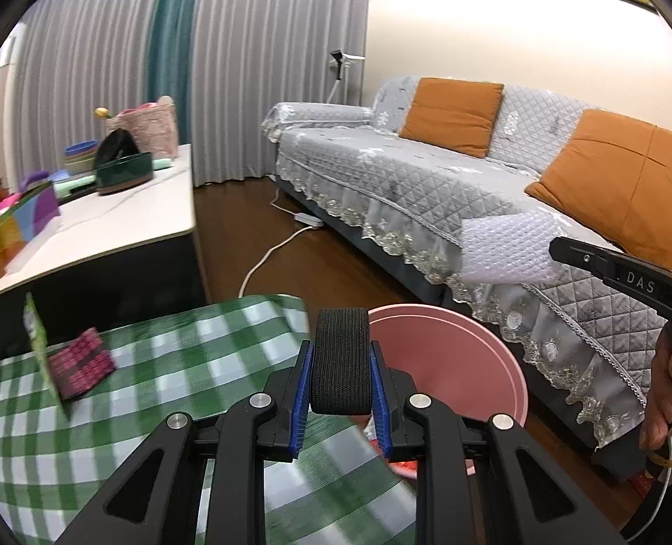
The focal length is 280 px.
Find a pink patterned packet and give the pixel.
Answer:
(79, 368)

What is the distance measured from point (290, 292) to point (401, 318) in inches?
20.38

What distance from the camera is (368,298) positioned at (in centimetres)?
84.4

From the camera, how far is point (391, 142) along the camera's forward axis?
1.048 metres

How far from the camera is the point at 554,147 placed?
0.757 metres

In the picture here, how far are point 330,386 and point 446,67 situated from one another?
177.5 centimetres

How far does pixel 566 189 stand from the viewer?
1.307ft

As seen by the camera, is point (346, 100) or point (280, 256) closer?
point (280, 256)

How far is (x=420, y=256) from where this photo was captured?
688 millimetres

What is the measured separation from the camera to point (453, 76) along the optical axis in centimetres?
116.4

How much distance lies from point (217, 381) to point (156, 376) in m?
0.067

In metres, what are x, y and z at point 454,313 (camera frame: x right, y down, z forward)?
(0.169, 0.059, 0.367)

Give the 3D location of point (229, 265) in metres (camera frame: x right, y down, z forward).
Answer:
(-0.392, -0.029, 0.960)

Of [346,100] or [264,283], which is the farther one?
[346,100]

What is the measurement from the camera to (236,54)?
4.699 feet

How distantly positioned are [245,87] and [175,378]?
6.862 ft

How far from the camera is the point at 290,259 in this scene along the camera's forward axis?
1013 mm

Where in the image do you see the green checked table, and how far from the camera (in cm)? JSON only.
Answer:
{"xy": [162, 368], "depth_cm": 22.0}

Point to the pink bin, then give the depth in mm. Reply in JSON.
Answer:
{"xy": [489, 342], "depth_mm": 330}

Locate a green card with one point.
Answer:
(39, 346)

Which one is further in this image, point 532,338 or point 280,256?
point 280,256
